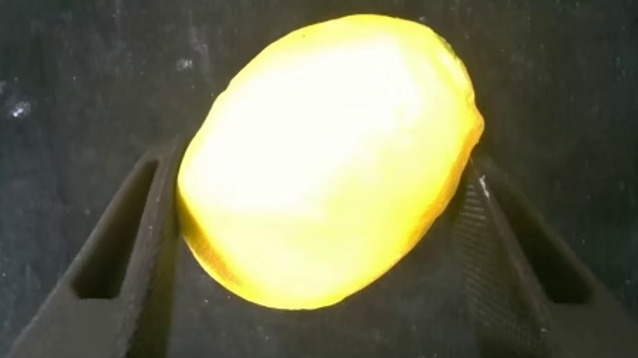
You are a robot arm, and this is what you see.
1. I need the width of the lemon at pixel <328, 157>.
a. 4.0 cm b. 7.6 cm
b
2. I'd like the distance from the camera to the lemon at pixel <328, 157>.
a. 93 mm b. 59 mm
a
